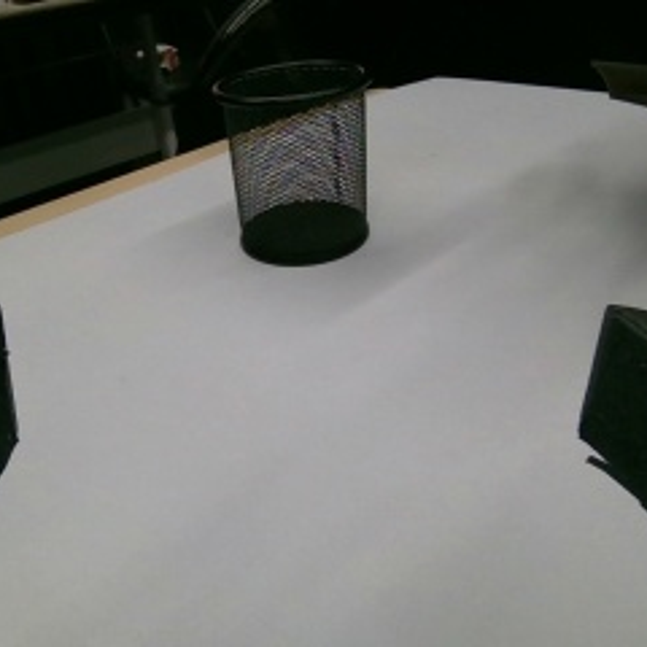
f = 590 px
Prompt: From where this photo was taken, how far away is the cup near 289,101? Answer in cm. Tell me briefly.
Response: Approximately 29.7 cm.

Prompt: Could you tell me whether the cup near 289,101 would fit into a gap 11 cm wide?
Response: yes

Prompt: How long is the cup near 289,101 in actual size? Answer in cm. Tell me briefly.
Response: It's 12.7 cm long.

